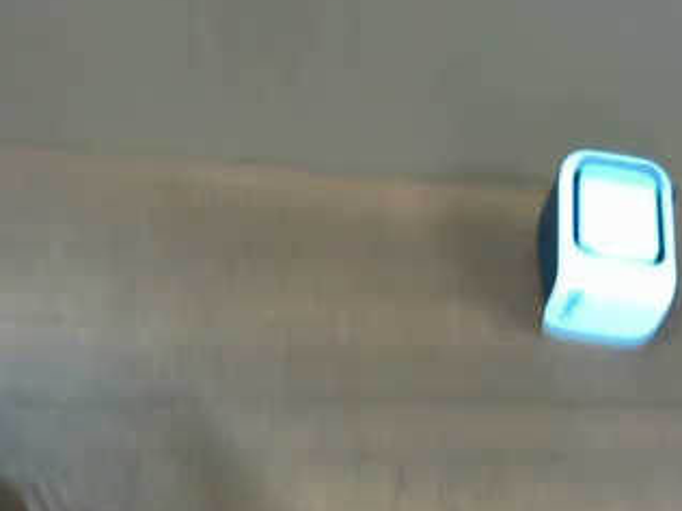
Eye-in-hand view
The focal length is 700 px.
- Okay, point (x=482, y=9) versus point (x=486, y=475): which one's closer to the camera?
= point (x=486, y=475)
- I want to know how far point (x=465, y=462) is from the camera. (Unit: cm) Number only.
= 45.5
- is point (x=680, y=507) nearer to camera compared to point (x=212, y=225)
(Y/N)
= Y.
